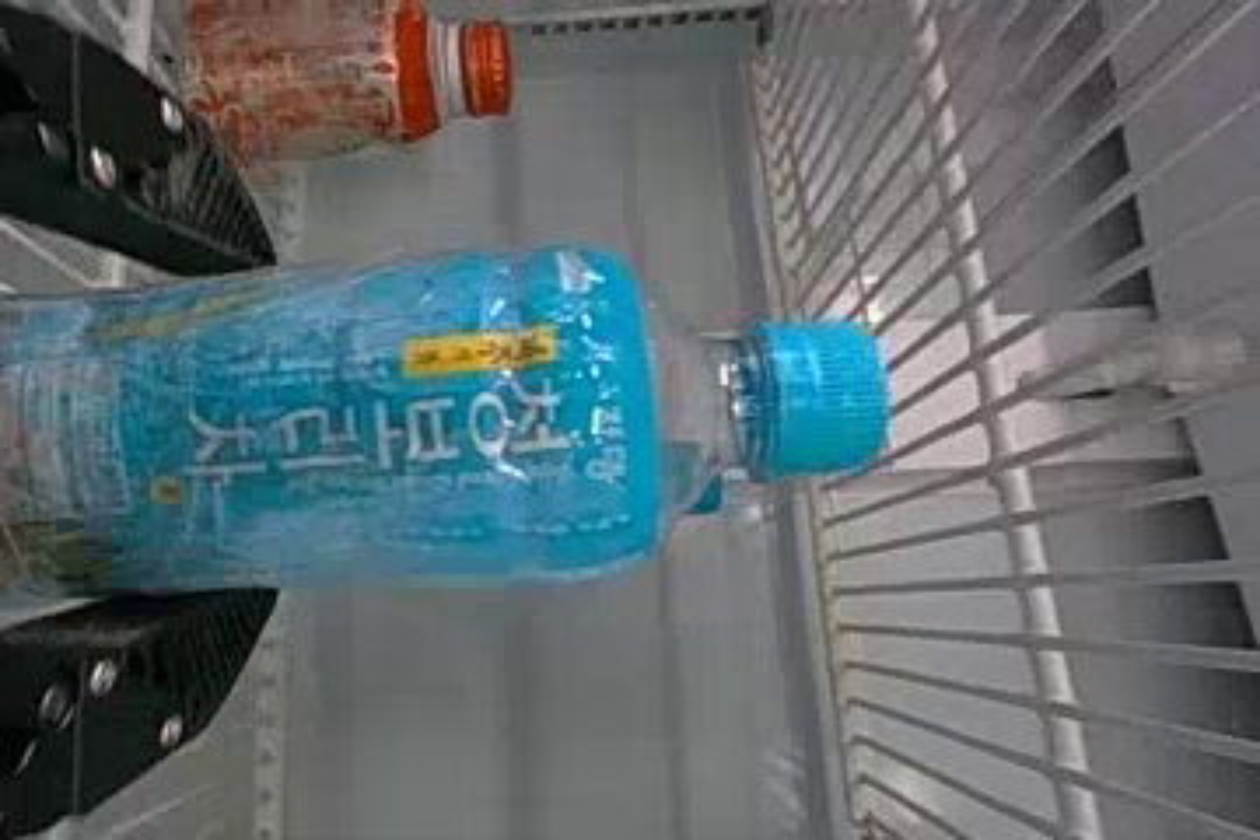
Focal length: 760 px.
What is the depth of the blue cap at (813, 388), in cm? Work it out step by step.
True size ≈ 2.8 cm
Endpoints: (813, 323), (813, 470)
Apparent size = 470 - 323 = 147 px
Depth = focal length · true size / apparent size = 760 · 2.8 / 147 = 14.5 cm
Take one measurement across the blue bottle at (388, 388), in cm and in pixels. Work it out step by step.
True size ≈ 5.6 cm
Endpoints: (383, 267), (398, 582)
Apparent size = √((398 - 383)² + (582 - 267)²) = 315 px
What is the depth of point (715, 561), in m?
0.411
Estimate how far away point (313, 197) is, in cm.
46.6
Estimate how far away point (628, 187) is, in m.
0.465
